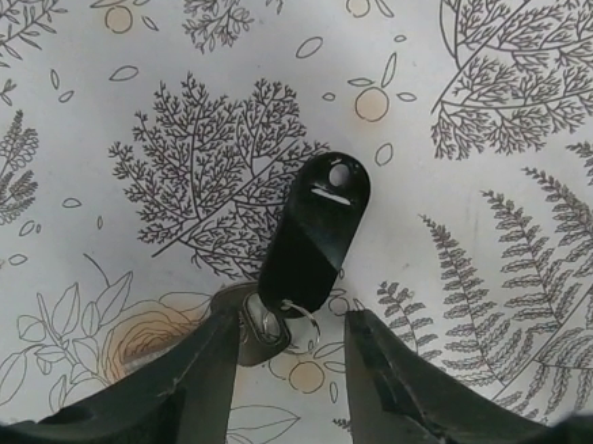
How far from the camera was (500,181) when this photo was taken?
0.477 ft

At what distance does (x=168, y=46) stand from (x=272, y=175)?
44 millimetres

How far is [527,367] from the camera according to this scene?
0.152m

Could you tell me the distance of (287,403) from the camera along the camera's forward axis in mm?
158

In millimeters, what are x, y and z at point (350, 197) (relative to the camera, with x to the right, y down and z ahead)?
(15, -7, 145)

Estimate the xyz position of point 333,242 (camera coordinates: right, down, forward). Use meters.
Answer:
(0.010, 0.006, 0.145)

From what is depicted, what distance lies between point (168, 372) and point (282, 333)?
62 mm

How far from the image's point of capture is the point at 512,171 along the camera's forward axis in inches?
5.71

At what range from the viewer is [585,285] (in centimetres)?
14.8

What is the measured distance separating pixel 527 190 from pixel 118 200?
11.5 centimetres

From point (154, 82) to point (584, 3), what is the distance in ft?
0.379

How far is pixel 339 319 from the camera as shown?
0.504 ft

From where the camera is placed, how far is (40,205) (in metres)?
0.154

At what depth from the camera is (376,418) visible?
9.7 cm

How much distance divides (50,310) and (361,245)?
0.096m

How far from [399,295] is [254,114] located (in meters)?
0.065

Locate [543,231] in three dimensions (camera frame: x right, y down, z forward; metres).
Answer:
(0.069, 0.003, 0.147)

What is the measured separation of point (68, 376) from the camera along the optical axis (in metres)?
0.161
